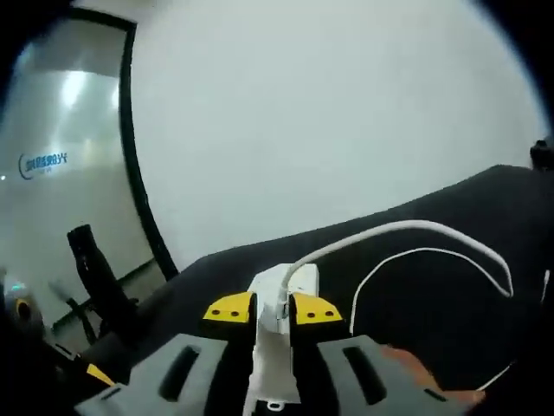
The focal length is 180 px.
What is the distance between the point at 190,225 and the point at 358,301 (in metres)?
0.59

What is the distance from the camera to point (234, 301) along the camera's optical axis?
0.09 meters

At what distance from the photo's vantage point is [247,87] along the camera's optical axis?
44.0 centimetres

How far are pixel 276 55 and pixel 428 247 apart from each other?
57.9cm

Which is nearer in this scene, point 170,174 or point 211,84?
point 211,84

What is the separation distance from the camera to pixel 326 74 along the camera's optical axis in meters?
0.38

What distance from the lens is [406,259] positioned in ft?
0.68

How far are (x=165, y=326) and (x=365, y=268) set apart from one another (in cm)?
34.9

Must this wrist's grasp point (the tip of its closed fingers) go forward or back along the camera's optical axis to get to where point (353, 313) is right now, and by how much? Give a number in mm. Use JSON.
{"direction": "forward", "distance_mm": 38}

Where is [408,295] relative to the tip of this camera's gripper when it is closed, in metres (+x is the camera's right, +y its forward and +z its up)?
(0.136, 0.021, -0.042)

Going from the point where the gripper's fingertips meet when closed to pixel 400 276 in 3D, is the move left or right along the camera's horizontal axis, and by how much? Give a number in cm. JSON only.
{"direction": "right", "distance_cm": 14.9}

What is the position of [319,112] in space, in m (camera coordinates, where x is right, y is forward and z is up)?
(0.111, 0.413, 0.244)

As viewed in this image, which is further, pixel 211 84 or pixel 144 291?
pixel 144 291

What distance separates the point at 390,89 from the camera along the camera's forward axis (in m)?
0.34

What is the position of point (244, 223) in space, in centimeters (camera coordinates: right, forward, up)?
(-9.5, 54.2, -4.6)

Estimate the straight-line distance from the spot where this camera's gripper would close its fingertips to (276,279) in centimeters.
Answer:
11.4

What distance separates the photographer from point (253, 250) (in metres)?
0.50

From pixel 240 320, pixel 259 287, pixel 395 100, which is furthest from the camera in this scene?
pixel 395 100

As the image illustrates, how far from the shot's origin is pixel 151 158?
58.4cm

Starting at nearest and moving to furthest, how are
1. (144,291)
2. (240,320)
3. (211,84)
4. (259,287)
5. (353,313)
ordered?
(240,320)
(353,313)
(259,287)
(211,84)
(144,291)

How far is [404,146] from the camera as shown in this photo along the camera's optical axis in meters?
0.37

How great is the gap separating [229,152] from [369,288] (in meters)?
0.47

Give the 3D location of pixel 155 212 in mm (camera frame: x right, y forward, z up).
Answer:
(-498, 637, -21)

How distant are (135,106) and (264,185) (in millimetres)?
743

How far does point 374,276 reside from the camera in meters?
0.21

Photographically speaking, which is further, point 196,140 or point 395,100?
point 196,140

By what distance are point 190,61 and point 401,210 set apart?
0.82 meters
